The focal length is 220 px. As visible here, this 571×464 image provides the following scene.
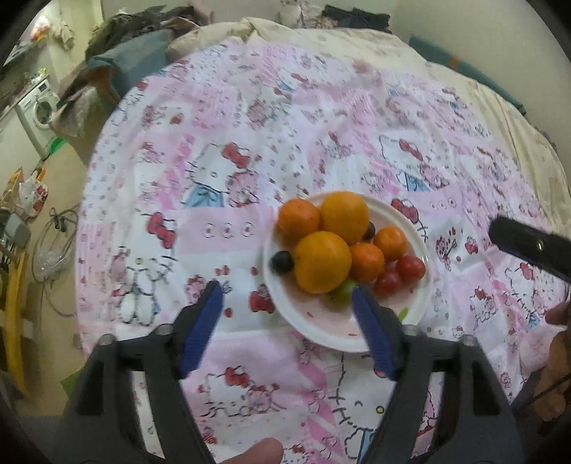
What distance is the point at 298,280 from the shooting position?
0.210 meters

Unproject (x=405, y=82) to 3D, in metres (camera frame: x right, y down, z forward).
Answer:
(0.404, -0.498, 0.545)

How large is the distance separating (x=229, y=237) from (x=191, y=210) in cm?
6.3

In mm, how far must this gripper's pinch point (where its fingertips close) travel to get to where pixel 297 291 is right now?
95

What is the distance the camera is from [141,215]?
0.224 m

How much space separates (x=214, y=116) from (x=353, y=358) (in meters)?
0.440

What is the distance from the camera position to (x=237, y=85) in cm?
42.0

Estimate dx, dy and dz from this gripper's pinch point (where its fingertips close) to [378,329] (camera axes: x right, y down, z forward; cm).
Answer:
(3.7, 0.6, -5.4)

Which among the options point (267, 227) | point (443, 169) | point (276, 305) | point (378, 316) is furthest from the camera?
point (443, 169)

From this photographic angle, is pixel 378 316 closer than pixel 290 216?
Yes

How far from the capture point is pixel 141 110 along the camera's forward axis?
30.1 centimetres

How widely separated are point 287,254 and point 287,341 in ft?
0.290

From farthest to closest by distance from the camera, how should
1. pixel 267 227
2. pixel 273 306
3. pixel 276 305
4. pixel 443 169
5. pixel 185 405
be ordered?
pixel 443 169 > pixel 267 227 > pixel 273 306 > pixel 276 305 > pixel 185 405

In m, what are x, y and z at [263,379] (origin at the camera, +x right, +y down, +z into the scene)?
(-0.023, 0.143, 0.173)

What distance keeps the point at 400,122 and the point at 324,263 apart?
381mm

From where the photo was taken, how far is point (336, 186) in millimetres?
304

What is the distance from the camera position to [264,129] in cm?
35.3

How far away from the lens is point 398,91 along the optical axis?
1.546 ft

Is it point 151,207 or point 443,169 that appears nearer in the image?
point 151,207

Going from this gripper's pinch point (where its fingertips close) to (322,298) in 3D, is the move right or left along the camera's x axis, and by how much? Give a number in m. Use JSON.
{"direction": "right", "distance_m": 0.038}

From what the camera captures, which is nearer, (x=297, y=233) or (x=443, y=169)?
(x=297, y=233)

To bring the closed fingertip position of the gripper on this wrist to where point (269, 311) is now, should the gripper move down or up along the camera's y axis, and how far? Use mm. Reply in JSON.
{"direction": "down", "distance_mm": 48}

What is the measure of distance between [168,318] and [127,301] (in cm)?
5.3

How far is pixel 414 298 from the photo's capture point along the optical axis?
0.209 m

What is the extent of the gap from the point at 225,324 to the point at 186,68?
0.524 meters

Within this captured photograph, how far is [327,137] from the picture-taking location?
1.126 feet

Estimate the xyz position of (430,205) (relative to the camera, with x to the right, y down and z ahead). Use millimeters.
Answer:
(222, -37, 287)
